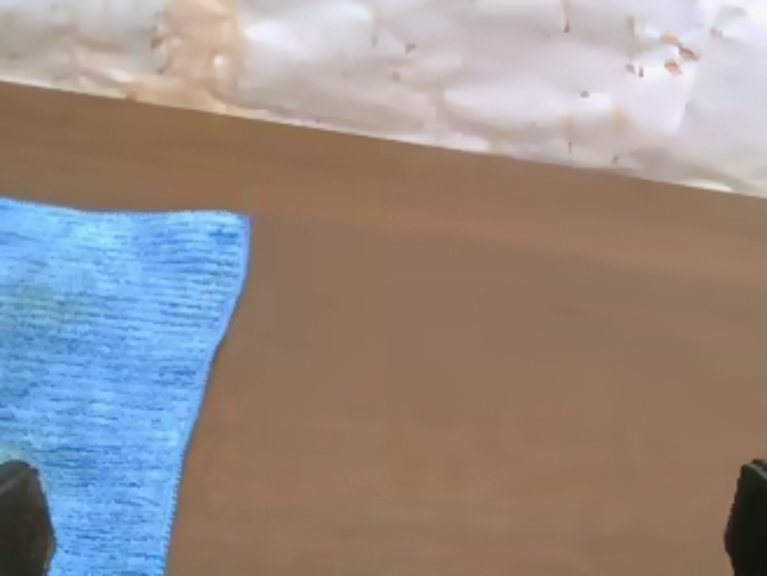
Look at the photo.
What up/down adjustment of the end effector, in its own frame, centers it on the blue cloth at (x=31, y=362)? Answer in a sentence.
In the gripper's frame, the vertical correction needed to align with the blue cloth at (x=31, y=362) is 13.1 centimetres down.
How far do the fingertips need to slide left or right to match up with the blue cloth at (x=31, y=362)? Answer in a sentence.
For the fingers to line up with the blue cloth, the hand should shift 16.6 centimetres left.
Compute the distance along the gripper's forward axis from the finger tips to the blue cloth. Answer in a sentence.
To be level with the blue cloth, the gripper must still advance 19.6 centimetres.
